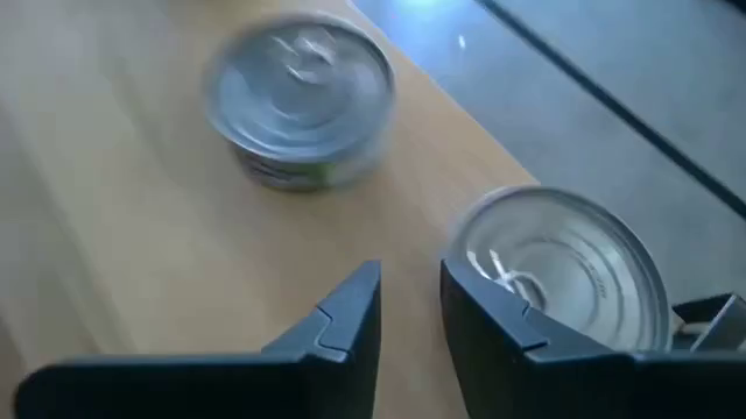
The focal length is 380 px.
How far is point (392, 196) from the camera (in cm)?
18.9
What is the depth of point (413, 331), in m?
0.16
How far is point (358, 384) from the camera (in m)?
0.06
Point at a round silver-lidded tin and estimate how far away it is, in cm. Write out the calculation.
Position in the image: (298, 79)
Endpoints: (206, 103), (392, 103)
Apparent span = 392 - 206 = 186 px
Actual span ≈ 8.2 cm
Depth = focal length · actual span / apparent span = 380 · 8.2 / 186 = 16.8 cm
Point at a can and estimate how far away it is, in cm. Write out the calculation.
Position in the image: (540, 240)
Endpoints: (477, 205), (669, 316)
Apparent span = √((669 - 477)² + (316 - 205)²) = 222 px
Actual span ≈ 8.5 cm
Depth = focal length · actual span / apparent span = 380 · 8.5 / 222 = 14.5 cm
